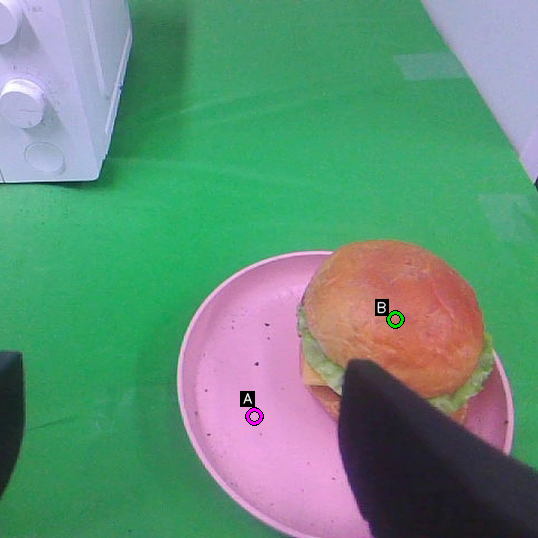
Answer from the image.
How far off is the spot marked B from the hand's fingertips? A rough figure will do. ~21 centimetres
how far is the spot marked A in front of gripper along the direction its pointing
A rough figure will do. ~21 centimetres
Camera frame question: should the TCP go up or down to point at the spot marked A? down
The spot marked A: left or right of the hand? right
